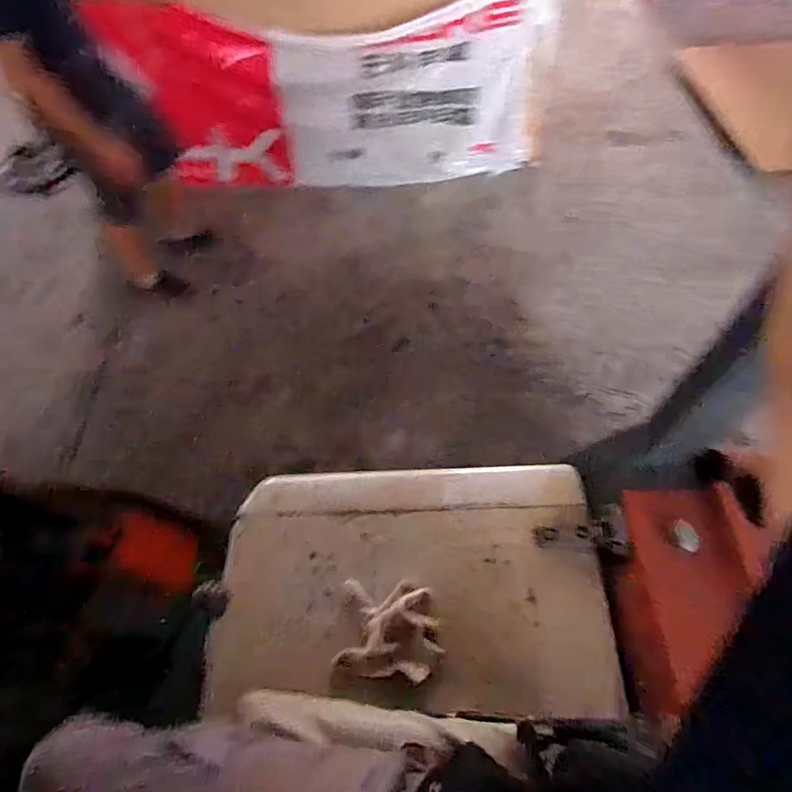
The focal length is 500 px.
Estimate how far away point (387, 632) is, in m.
0.738
